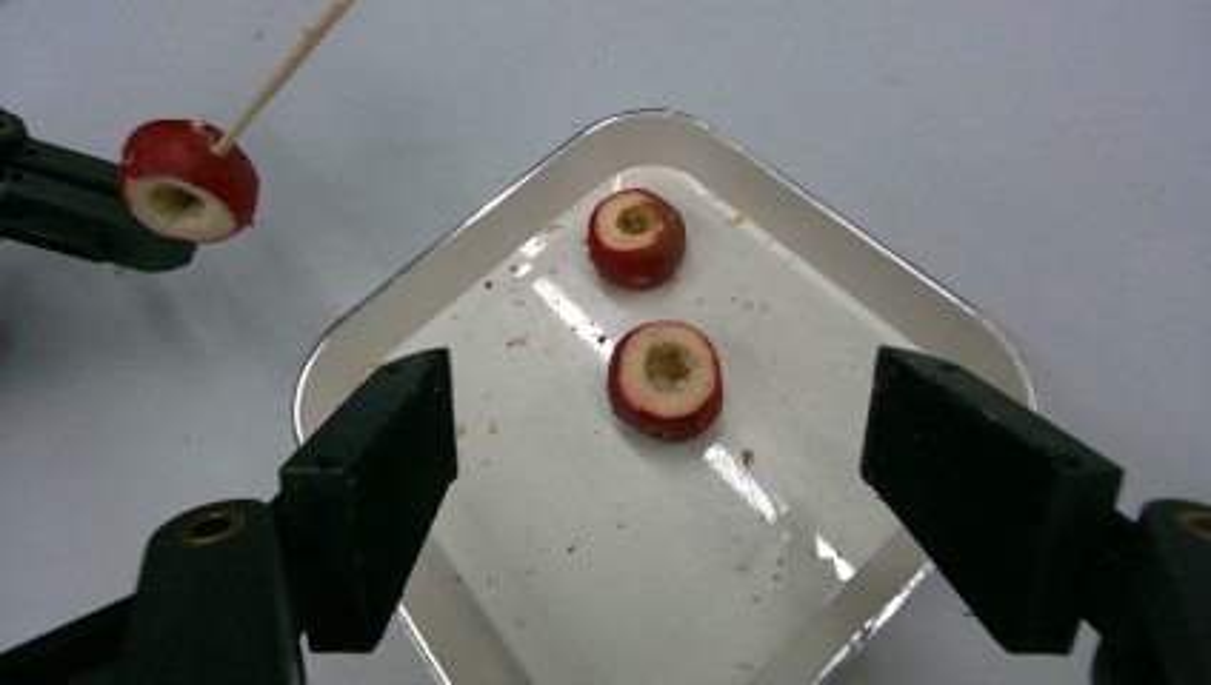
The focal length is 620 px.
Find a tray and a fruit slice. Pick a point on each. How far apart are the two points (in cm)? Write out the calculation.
Tray: at (638, 560), depth ~ 15.4 cm
Fruit slice: at (666, 375), depth ~ 15.7 cm
Offset across the image ~ 4.7 cm
Depth offset = 15.7 - 15.4 = 0.3 cm
Straight-line distance = sqrt(offset across the image**2 + depth offset**2) = sqrt(4.7**2 + 0.3**2) = 4.7 cm
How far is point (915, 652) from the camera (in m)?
0.14
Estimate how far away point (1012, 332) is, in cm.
16.5
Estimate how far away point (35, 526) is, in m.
0.19
